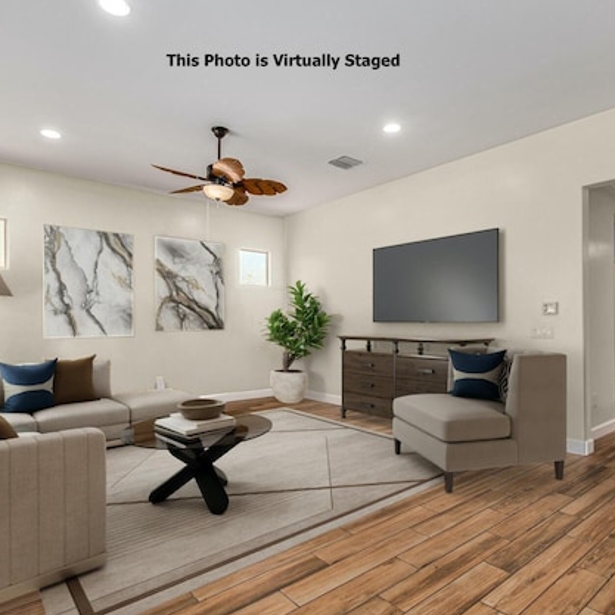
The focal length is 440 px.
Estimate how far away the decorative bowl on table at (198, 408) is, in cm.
266.0
